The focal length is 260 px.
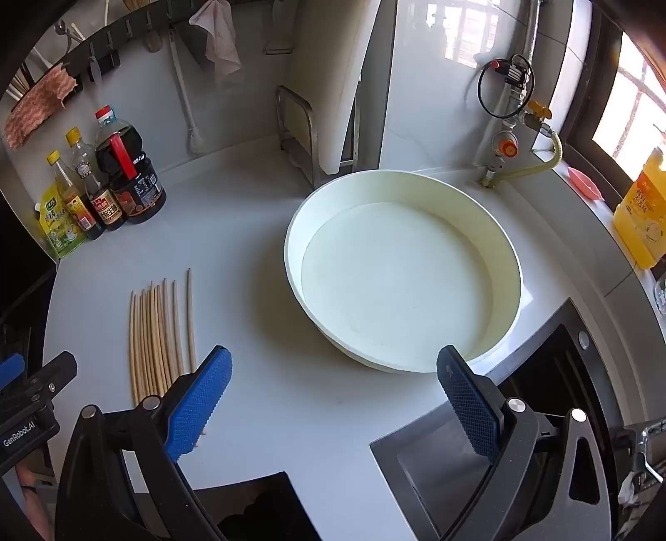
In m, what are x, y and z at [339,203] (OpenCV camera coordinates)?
(0.008, -0.117, 0.362)

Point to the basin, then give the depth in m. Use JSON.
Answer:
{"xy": [404, 275], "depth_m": 0.317}

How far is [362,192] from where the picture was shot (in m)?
0.367

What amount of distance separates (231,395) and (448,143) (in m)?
0.524

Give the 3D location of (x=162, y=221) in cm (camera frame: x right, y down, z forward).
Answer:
(-33.8, -12.1, 41.0)

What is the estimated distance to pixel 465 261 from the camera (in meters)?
0.332

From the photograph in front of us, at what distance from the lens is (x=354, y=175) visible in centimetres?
34.1

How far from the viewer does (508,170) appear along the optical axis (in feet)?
1.328

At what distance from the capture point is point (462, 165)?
45.0 centimetres

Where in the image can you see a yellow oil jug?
(643,208)

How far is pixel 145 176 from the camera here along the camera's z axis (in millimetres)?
357

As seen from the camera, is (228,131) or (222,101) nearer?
(222,101)

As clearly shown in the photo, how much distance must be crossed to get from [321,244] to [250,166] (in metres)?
0.303

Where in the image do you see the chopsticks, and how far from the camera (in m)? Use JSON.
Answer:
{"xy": [160, 333], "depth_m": 0.288}

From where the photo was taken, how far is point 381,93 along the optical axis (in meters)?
0.280

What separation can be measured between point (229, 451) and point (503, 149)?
2.045 ft

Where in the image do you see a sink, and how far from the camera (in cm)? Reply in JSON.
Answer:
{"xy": [444, 468], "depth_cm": 21.3}

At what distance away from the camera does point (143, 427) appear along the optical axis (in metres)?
0.052

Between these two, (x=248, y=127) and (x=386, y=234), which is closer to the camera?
(x=386, y=234)

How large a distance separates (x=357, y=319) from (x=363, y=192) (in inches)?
7.73
